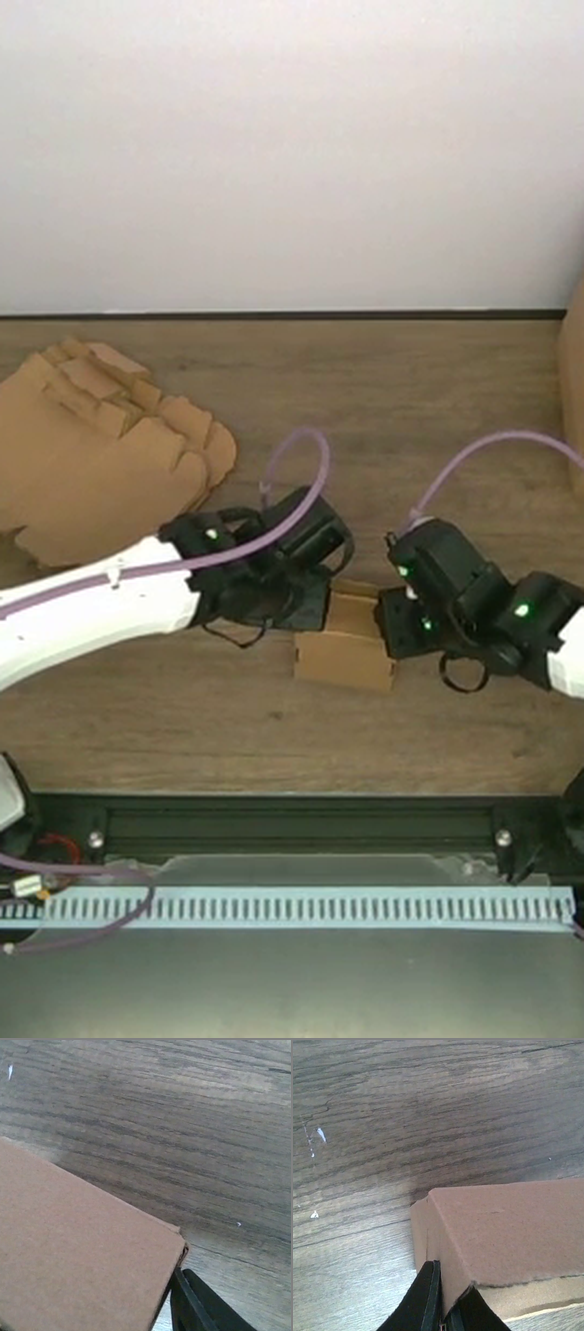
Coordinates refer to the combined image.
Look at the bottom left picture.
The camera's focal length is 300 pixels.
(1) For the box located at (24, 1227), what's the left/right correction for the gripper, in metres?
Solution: left 0.028 m
